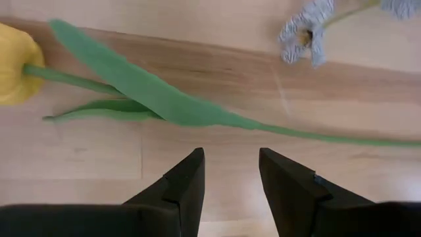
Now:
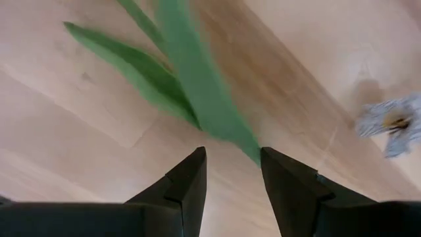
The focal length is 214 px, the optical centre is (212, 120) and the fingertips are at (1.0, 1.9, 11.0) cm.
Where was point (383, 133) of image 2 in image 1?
[305, 49]
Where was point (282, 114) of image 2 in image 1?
[222, 85]
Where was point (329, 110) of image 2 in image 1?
[254, 59]
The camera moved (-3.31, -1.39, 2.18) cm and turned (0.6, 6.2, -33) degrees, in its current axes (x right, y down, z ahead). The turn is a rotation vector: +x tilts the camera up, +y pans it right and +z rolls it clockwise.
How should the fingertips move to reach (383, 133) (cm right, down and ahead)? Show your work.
Same point in image 1: (305, 49)
Lens distortion: small
With the camera's turn undone = (305, 49) rotated by (-0.6, -6.2, 33) degrees = (301, 107)
Disparity in x = 301 - 383 = -82 px
Pixels from centre = 301 - 212 = 89 px
Depth = (focal length * move right - pixels from centre * move ahead) / disparity = (214 * (-3.31) - 89 * 2.18) / (-82) = (-708.34 - 194.02) / (-82) = -902.36 / (-82) = 11.0 cm
Right of the camera = (x - centre x) * depth / focal length = (383 - 212) * 11.0 / 214 = 8.8 cm
Down from the camera = (y - centre y) * depth / focal length = (133 - 120) * 11.0 / 214 = 0.7 cm
Offset = (right, down, depth) - fingertips = (8.8, 0.7, 11.0) - (1.0, 1.9, 11.0) = (7.8, -1.2, 0.0) cm
Between the fingers? no
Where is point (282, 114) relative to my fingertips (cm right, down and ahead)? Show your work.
Same point in image 1: (222, 85)
Lens distortion: small
With the camera's turn undone = (222, 85) rotated by (-0.6, -6.2, 33) degrees = (217, 92)
Disparity in x = 217 - 282 = -65 px
Pixels from centre = 217 - 212 = 5 px
Depth = (focal length * move right - pixels from centre * move ahead) / disparity = (214 * (-3.31) - 5 * 2.18) / (-65) = (-708.34 - 10.9) / (-65) = -719.24 / (-65) = 11.1 cm
Right of the camera = (x - centre x) * depth / focal length = (282 - 212) * 11.1 / 214 = 3.6 cm
Down from the camera = (y - centre y) * depth / focal length = (114 - 120) * 11.1 / 214 = -0.3 cm
Offset = (right, down, depth) - fingertips = (3.6, -0.3, 11.1) - (1.0, 1.9, 11.0) = (2.6, -2.2, 0.1) cm
Between the fingers? no
